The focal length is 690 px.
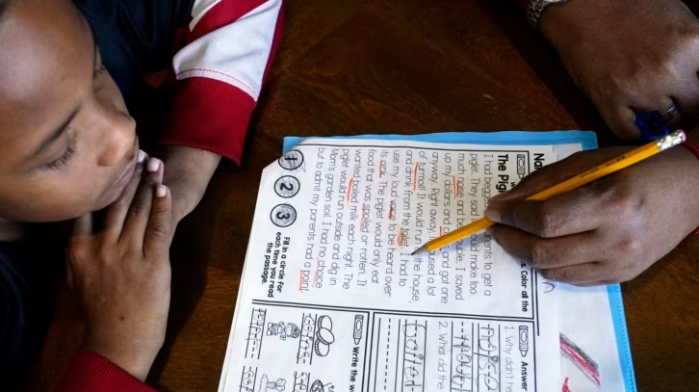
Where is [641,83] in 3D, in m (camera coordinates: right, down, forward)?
(0.25, -0.10, 0.62)

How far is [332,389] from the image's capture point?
547 millimetres

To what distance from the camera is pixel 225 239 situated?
2.06ft

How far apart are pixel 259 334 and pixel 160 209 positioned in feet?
0.48

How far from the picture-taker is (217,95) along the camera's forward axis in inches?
27.0

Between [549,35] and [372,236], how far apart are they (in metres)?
0.27

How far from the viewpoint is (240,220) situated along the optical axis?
2.10 ft

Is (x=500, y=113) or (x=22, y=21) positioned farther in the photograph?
(x=500, y=113)

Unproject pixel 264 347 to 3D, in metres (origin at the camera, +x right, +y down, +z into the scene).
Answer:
(-0.07, 0.13, 0.57)

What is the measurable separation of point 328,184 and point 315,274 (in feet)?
0.30

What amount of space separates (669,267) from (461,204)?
17cm

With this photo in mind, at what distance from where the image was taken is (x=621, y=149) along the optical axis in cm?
58

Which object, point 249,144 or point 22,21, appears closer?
point 22,21

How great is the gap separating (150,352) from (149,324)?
0.02 metres

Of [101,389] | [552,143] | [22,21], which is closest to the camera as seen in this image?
[22,21]

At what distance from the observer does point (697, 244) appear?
59cm

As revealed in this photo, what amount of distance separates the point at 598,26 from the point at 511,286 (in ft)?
0.86

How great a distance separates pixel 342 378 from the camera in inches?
21.6

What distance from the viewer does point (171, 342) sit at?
0.58 metres

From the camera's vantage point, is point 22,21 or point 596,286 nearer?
point 22,21

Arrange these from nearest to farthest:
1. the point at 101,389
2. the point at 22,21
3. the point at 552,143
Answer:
the point at 22,21, the point at 101,389, the point at 552,143

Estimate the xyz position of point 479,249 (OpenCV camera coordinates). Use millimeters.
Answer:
(112, 46, 605)

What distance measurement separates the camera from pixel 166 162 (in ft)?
2.23
